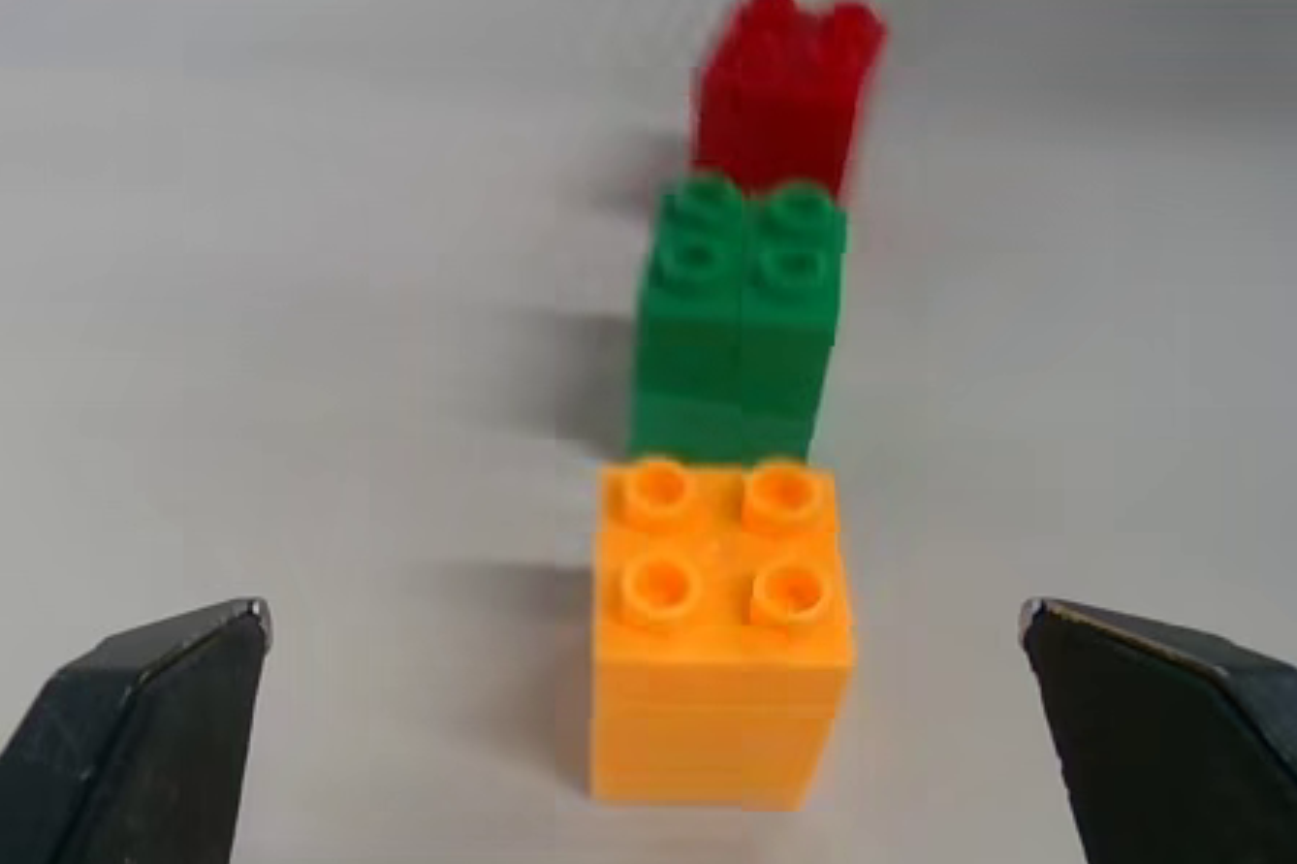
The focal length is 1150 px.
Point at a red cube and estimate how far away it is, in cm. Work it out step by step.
Position in the image: (783, 82)
Edge pixels: (700, 68), (858, 111)
Size in pixels = √((858 - 700)² + (111 - 68)²) = 164 px
Actual size ≈ 2.9 cm
Distance = focal length × actual size / size in pixels = 1150 × 2.9 / 164 = 20.3 cm
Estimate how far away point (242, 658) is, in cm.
9.9
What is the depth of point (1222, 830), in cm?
7.5
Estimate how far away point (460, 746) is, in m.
0.164
